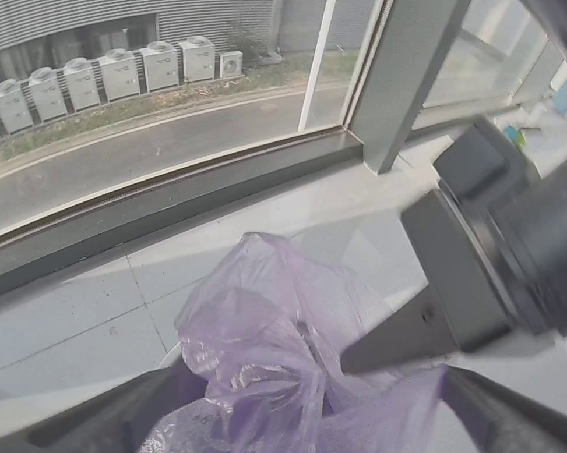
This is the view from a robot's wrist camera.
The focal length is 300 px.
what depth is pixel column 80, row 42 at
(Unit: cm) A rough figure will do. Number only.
33

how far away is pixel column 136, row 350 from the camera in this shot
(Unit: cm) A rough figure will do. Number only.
45

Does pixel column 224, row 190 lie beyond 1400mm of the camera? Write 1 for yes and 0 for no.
0

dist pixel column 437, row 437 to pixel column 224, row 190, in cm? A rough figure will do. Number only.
62

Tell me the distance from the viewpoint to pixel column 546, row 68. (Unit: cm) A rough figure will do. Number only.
124

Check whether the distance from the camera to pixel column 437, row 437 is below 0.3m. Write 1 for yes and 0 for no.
0

